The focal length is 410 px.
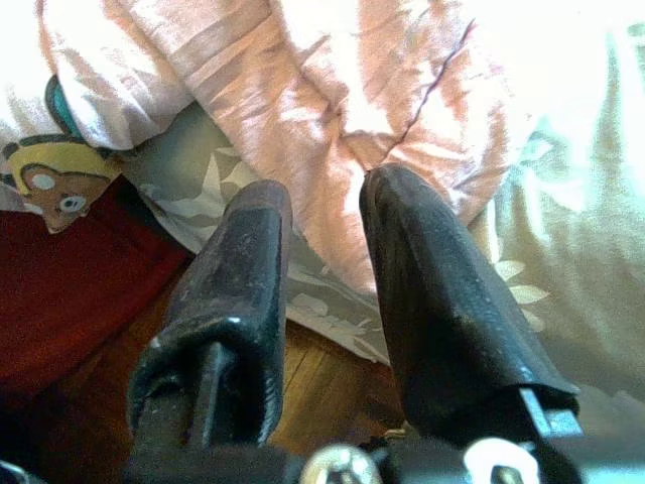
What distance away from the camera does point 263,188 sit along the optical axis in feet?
0.369

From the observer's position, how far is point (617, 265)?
0.461ft

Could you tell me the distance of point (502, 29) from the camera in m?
0.137

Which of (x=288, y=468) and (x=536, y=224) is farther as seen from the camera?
(x=536, y=224)

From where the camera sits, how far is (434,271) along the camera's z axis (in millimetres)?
61

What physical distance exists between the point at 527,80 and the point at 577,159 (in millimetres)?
35

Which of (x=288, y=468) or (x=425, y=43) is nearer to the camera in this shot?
(x=288, y=468)

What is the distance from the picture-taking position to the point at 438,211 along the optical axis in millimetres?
72

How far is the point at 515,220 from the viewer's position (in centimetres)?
15.0

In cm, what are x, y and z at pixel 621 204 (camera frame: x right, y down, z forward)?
(10.6, -1.2, 14.0)

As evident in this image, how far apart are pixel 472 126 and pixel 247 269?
0.104m

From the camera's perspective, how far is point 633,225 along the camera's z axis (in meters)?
0.139

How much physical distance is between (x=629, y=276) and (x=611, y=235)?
16mm

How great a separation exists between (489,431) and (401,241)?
0.113 ft

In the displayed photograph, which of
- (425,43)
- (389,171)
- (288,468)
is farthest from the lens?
(425,43)

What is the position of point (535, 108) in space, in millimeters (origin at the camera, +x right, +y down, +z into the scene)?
(76, -46, 141)

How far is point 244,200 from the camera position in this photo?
8.8cm

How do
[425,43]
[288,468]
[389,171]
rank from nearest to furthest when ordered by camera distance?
1. [288,468]
2. [389,171]
3. [425,43]

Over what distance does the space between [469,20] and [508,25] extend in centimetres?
1.4

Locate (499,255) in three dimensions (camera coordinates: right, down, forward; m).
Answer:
(0.068, 0.006, 0.152)

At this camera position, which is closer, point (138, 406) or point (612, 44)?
point (138, 406)

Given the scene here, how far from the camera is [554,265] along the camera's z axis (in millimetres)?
148
